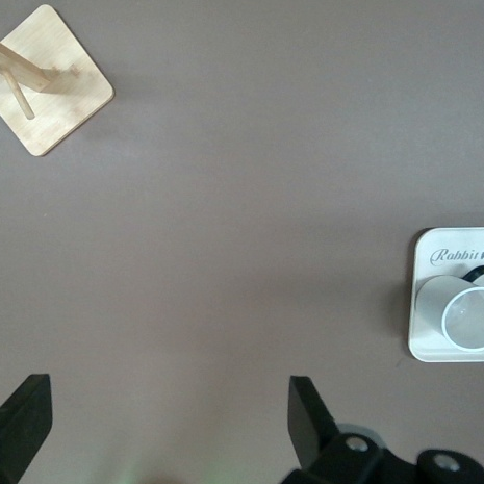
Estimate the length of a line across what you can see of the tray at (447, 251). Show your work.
Real size ≈ 22.1 cm
Opposite edges: (466, 228), (466, 361)
Size in pixels = 361 − 228 = 133 px
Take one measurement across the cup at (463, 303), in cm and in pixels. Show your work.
Real size ≈ 10.7 cm
Opposite edges: (457, 276), (475, 350)
Size in pixels = √((475 − 457)² + (350 − 276)²) = 76 px
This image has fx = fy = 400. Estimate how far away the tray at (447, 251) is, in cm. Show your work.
Depth = focal length × real size ÷ size in pixels = 400 × 22.1 ÷ 133 = 66.5 cm
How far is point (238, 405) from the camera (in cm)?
68.8
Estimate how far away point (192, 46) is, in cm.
59.1
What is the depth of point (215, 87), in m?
0.600
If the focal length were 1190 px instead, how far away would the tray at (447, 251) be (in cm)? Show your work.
Depth = focal length × real size ÷ size in pixels = 1190 × 22.1 ÷ 133 = 197.7 cm
